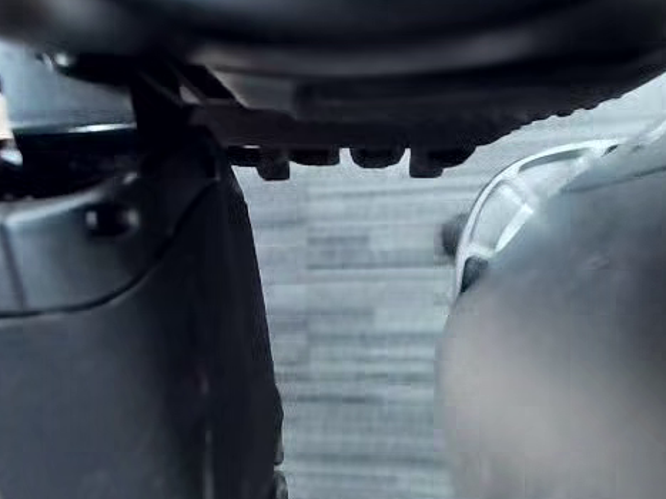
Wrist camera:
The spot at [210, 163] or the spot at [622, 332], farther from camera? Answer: the spot at [622, 332]
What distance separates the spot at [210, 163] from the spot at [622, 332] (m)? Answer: 0.084m
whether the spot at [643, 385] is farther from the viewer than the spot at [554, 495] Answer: no
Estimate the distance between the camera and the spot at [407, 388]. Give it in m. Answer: 0.572m
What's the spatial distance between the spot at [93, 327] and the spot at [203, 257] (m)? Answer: 0.017m
